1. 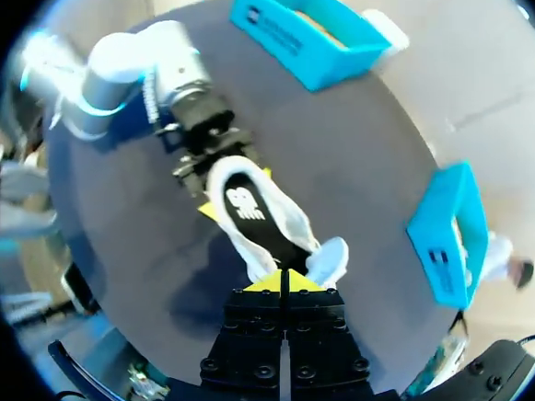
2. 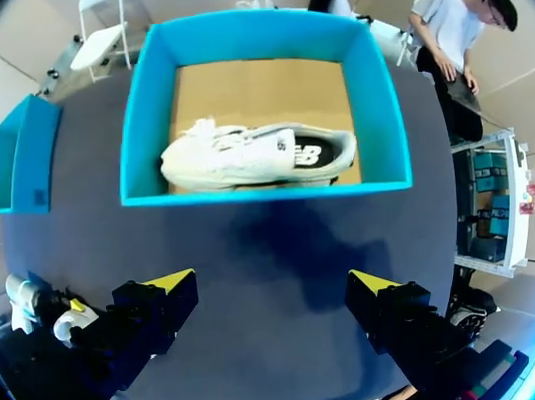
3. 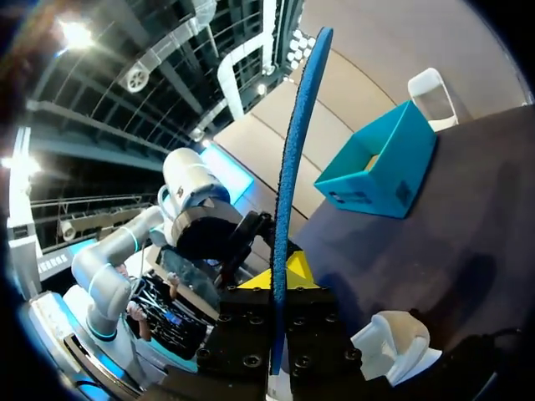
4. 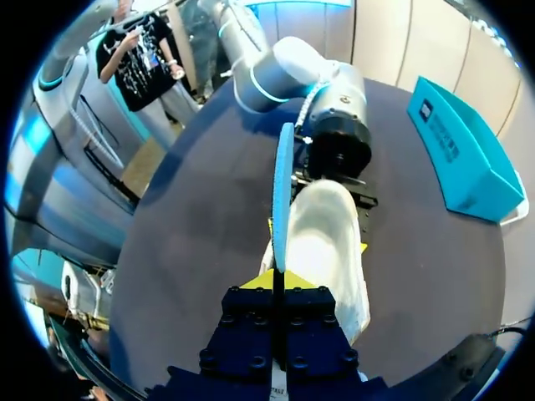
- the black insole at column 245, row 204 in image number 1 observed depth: 28.3 cm
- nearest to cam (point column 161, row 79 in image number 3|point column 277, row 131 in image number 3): point column 277, row 131 in image number 3
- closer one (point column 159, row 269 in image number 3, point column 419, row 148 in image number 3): point column 419, row 148 in image number 3
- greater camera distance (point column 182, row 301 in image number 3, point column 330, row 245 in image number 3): point column 182, row 301 in image number 3
